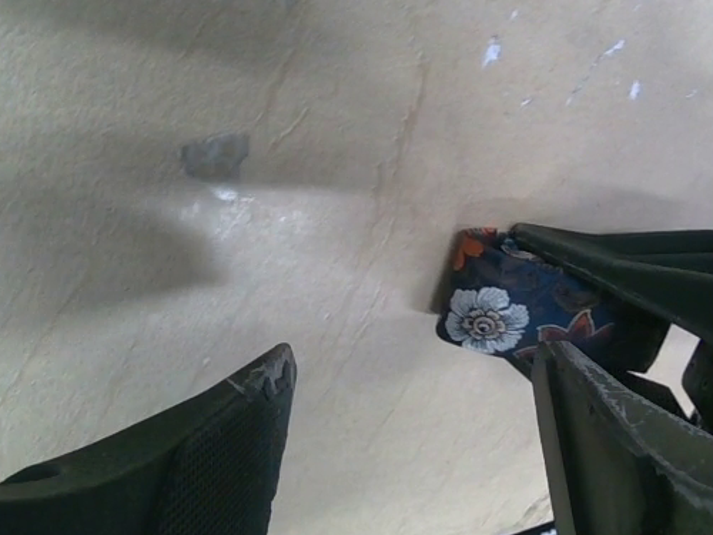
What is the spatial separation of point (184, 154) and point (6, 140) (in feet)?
0.112

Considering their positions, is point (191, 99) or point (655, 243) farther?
point (655, 243)

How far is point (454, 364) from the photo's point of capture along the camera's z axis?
0.765 ft

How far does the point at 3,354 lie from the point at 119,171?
5.0 centimetres

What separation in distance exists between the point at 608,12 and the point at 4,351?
0.195 metres

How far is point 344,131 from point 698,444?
0.386 ft

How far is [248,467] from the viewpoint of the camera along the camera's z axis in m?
0.118

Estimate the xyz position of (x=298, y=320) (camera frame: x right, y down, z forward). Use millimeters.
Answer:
(-16, 16, 189)

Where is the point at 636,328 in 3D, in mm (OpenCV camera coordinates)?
(95, 21, 196)

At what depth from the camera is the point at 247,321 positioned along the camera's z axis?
0.593 ft

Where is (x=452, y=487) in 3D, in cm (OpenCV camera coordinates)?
(4.3, 9.7, 27.0)

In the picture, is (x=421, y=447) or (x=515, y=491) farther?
(x=515, y=491)

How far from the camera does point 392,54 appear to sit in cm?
16.3

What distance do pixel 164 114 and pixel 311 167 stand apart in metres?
0.039

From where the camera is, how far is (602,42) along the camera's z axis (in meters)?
0.193

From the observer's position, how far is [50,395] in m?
0.164

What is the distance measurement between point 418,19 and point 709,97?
0.149 meters

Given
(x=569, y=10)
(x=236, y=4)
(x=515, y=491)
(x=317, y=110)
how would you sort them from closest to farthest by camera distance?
(x=236, y=4), (x=317, y=110), (x=569, y=10), (x=515, y=491)

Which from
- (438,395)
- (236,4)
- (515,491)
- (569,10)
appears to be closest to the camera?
(236,4)

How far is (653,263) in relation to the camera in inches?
7.49

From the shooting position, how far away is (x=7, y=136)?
13.4 cm

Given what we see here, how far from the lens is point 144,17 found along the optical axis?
0.134 meters

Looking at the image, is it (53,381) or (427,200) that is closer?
(53,381)
